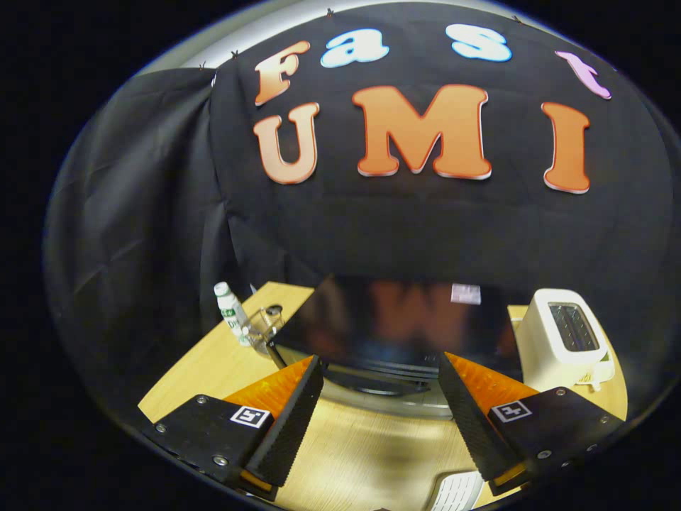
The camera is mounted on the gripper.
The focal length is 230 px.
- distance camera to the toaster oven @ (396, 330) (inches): 11
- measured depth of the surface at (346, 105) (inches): 21
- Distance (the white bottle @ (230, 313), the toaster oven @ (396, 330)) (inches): 14
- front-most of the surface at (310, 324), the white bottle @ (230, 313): surface at (310, 324)
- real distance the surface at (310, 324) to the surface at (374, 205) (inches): 18
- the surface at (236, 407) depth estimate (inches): 3
